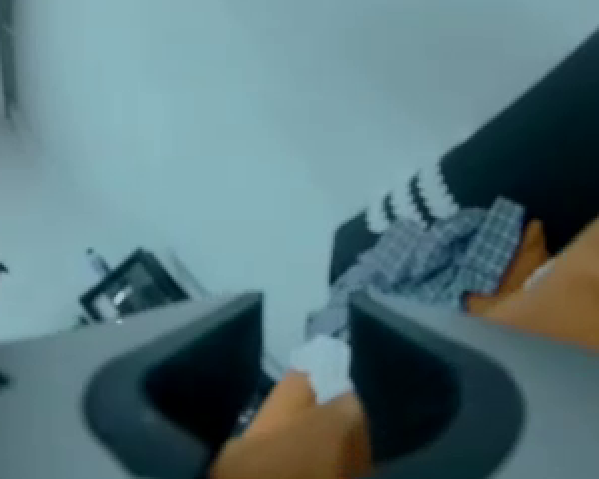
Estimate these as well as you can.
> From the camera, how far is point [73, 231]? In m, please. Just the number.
1.75
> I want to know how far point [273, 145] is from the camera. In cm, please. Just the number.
67
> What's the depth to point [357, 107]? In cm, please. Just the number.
51
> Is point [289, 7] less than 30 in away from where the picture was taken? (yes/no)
yes
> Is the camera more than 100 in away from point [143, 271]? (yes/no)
no
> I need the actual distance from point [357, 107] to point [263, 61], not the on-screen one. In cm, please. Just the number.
23
